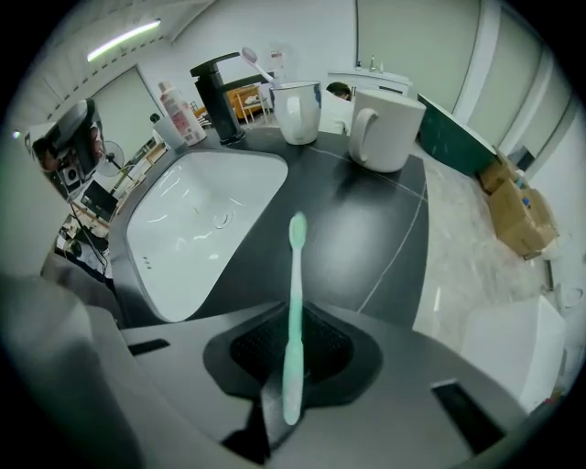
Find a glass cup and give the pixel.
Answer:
(298, 112)

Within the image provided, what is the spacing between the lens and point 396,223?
0.476 ft

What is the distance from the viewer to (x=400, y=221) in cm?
14.6

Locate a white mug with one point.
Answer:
(385, 129)

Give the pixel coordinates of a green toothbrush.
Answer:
(296, 301)

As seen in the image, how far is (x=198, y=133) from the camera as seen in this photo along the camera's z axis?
29.9 centimetres
